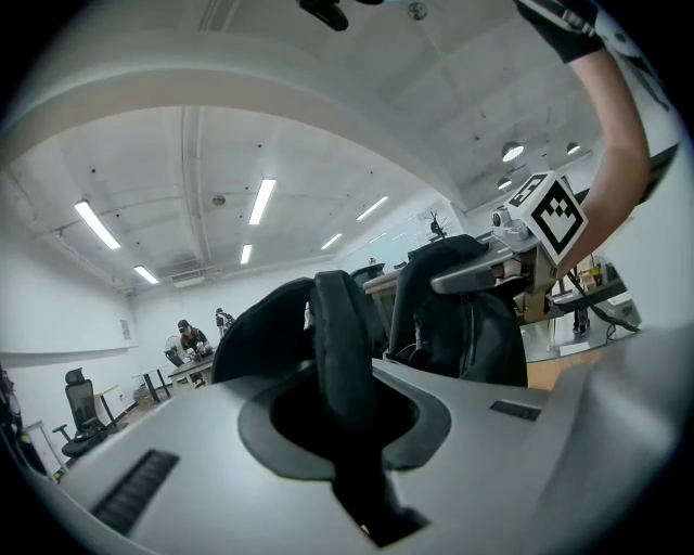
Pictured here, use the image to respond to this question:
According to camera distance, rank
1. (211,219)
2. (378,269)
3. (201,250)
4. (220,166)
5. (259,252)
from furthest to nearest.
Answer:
1. (259,252)
2. (201,250)
3. (211,219)
4. (220,166)
5. (378,269)

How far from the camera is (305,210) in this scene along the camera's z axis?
4977mm

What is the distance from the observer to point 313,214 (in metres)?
5.36

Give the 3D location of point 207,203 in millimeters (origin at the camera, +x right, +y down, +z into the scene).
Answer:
(-3049, -1615, 2770)

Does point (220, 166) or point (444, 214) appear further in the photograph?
point (444, 214)

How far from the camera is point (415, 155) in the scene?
172.6 cm

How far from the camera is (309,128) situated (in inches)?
88.51

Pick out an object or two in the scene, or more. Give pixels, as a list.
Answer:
- forearm (614,141)

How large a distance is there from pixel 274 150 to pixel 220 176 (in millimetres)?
1148

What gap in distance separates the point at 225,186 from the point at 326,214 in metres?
3.60

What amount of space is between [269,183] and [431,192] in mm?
5035

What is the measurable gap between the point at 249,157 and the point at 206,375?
155.08 inches

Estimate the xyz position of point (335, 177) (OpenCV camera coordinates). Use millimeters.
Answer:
(-293, -2651, 3956)

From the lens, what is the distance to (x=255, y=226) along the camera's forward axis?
456.0cm

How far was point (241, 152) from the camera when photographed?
211.3 cm

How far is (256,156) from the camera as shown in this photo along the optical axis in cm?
236.9

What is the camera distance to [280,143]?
2.33m

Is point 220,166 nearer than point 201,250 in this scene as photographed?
Yes
